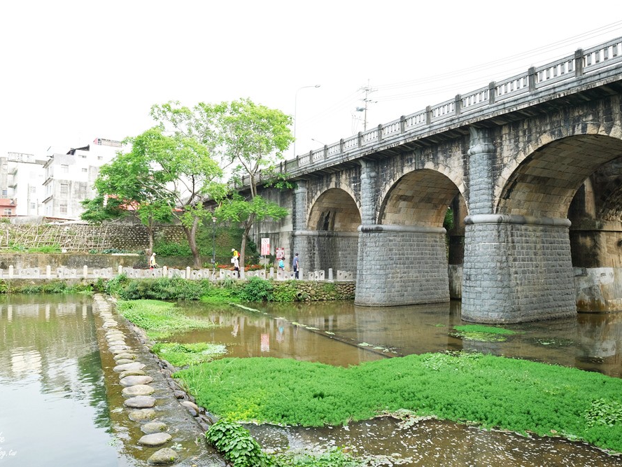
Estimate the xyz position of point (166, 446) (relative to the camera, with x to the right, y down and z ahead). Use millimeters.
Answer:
(-1778, 2611, 6064)

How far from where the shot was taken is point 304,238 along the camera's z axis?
107 feet

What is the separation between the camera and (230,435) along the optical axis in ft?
19.7

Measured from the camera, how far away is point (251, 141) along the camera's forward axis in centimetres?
3316

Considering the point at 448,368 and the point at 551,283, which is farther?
the point at 551,283

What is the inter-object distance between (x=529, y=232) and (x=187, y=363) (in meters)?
14.6

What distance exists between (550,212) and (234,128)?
20126 mm

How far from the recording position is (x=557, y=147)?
17.4 m

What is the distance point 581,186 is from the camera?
22.6 metres

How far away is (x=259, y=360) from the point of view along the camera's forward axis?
10.9m

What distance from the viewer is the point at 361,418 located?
763 cm

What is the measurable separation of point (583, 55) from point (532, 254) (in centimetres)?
752

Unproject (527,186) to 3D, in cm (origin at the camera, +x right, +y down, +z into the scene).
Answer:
(835, -181, 1922)

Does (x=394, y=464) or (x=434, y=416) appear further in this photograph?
(x=434, y=416)

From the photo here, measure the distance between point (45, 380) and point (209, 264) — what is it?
92.0ft

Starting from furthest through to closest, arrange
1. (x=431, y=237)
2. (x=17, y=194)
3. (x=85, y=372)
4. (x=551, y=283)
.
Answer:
(x=17, y=194)
(x=431, y=237)
(x=551, y=283)
(x=85, y=372)

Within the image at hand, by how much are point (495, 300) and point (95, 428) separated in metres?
15.3

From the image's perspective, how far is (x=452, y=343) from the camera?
15316 mm

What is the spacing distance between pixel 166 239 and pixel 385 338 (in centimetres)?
2980

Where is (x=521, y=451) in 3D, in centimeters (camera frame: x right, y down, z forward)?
(279, 289, 661)

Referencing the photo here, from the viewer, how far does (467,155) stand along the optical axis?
20504 millimetres

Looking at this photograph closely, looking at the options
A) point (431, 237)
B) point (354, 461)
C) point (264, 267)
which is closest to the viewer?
point (354, 461)

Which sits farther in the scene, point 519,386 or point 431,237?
point 431,237
